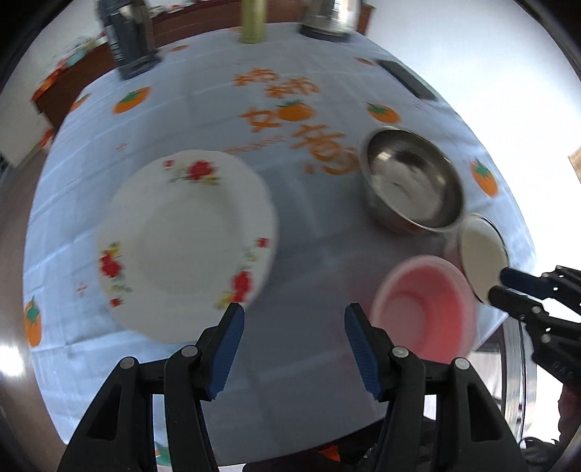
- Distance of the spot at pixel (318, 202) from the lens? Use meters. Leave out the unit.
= 0.233
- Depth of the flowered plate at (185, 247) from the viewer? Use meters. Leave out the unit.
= 0.201
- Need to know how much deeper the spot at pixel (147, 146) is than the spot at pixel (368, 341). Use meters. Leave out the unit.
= 0.163
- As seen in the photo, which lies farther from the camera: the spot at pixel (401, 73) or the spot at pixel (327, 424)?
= spot at pixel (401, 73)
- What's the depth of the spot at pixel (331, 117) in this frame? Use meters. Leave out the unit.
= 0.279
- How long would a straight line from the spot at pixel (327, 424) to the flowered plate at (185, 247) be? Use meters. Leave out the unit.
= 0.224
